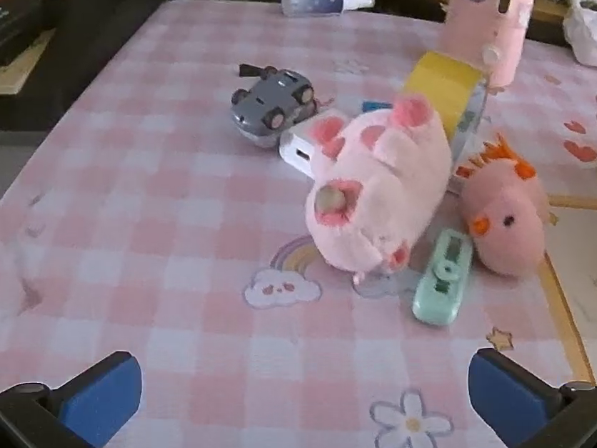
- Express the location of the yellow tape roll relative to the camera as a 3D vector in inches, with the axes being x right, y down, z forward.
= 3.3, -3.5, 12.9
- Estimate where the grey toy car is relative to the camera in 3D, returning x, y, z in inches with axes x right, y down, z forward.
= -1.0, -3.4, 14.3
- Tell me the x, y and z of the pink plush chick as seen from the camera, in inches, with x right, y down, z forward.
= 4.5, -0.3, 11.5
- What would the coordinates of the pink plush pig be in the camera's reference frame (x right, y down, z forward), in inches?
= 1.4, -0.7, 10.5
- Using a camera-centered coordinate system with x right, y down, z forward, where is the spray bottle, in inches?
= 0.7, -10.6, 23.6
